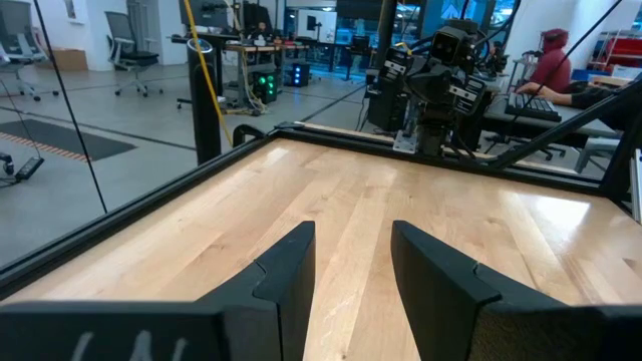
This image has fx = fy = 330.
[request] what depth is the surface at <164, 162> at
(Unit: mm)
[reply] 2840 mm
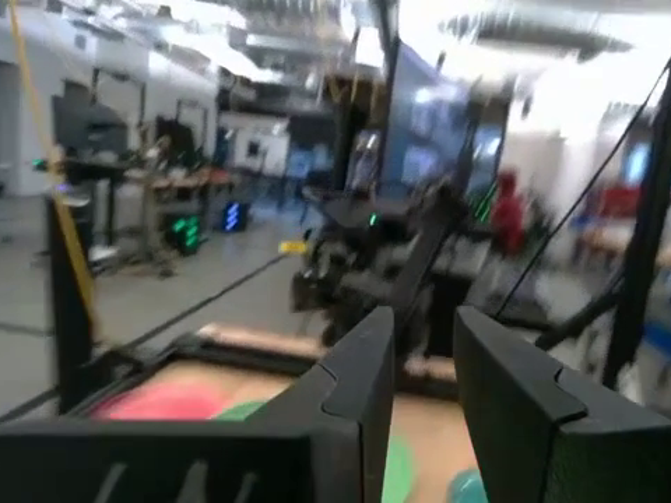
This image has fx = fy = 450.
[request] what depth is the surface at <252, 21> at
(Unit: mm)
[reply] 5536 mm
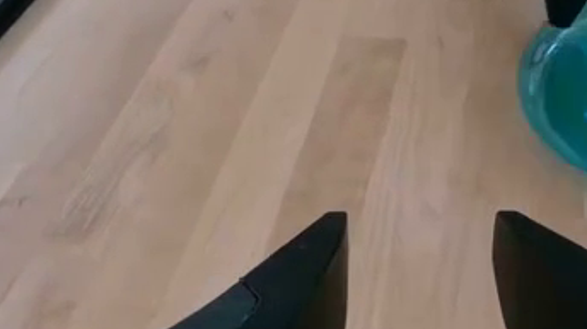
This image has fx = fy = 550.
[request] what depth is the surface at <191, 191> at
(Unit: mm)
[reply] 346 mm
